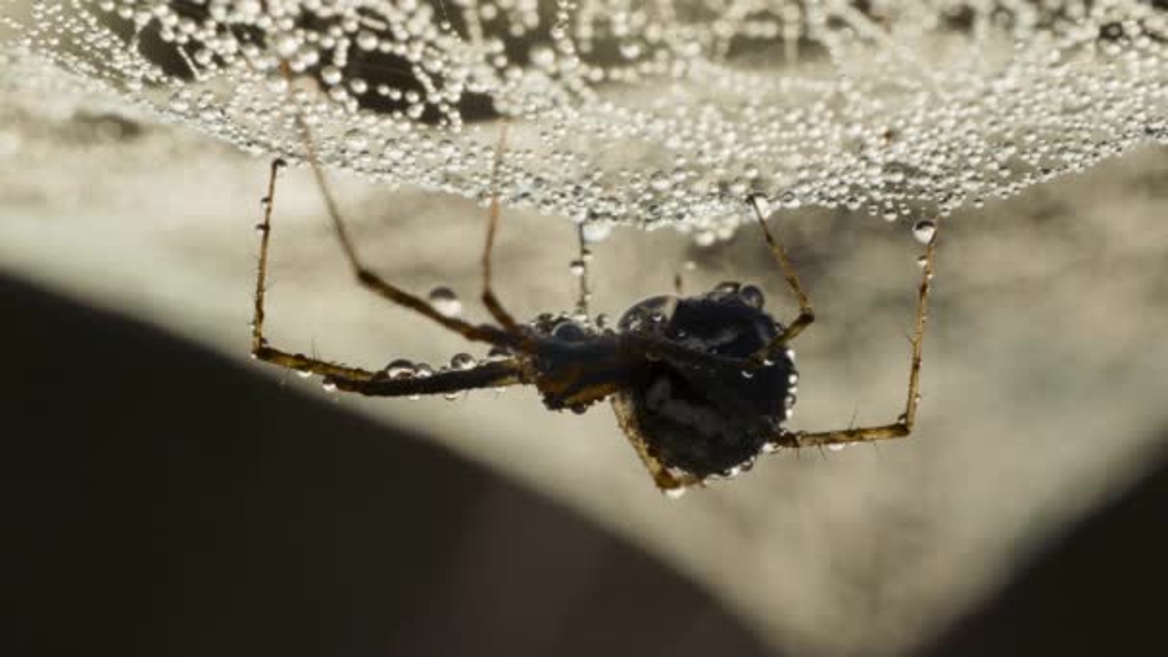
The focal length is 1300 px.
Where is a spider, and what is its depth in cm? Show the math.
Location: (644, 367)
Edges: (258, 298), (915, 408)
Size in pixels = sqrt((915 - 258)**2 + (408 - 298)**2) = 666 px
True size ~ 1.4 cm
Depth = focal length * true size / size in pixels = 1300 * 1.4 / 666 = 2.7 cm
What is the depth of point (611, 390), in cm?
2.8
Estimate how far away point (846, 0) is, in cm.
2.1
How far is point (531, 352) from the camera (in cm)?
2.7
